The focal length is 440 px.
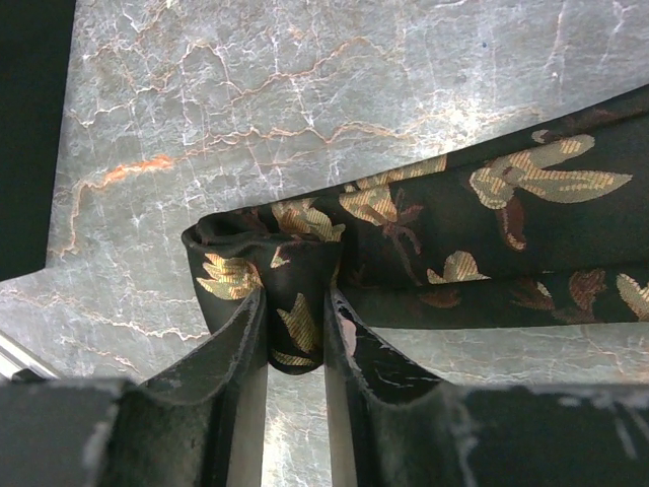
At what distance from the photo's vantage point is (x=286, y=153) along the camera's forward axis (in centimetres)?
16.0

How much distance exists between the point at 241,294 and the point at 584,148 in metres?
0.099

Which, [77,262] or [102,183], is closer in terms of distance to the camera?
[102,183]

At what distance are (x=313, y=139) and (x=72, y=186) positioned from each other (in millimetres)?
158

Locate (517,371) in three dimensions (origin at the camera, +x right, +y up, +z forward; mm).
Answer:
(59, -40, 137)

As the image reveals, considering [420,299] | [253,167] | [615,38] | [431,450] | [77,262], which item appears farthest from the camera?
[77,262]

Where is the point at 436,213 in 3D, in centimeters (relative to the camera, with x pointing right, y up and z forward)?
(3.1, 0.8, 12.5)

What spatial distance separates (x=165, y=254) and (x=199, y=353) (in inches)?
5.08

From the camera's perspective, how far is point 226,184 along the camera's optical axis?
0.178 metres

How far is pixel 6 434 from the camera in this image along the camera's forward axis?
30mm

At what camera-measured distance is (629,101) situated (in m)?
0.103

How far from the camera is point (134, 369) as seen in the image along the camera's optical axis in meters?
0.247

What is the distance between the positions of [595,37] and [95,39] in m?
0.199

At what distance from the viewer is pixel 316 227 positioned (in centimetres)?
15.3

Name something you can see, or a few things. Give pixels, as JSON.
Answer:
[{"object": "tie", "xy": [514, 233]}]

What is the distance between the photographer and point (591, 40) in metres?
0.109

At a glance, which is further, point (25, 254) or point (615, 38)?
point (25, 254)

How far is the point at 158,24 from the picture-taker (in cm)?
17.6
